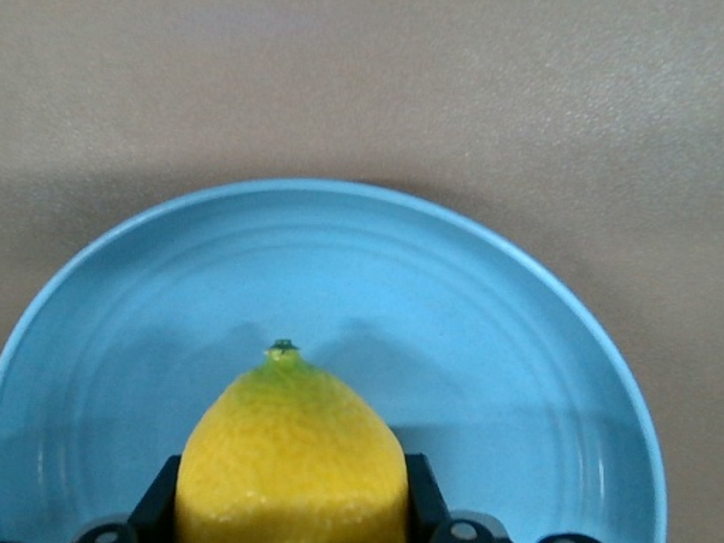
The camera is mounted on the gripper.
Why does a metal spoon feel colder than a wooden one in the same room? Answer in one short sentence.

Metal conducts heat away from your hand faster than wood does.

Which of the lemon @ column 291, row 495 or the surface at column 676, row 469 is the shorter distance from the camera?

The lemon @ column 291, row 495 is nearer.

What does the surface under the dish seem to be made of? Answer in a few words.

Possibly leather or vinyl

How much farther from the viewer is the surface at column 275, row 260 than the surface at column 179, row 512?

0.043 metres more distance.

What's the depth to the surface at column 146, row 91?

The depth is 0.163 metres.

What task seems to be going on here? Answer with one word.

Grasping

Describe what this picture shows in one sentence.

A yellow lemon with a greenish tip is between the black fingers of a gripper, over a round blue plate on a brownish-grey surface.

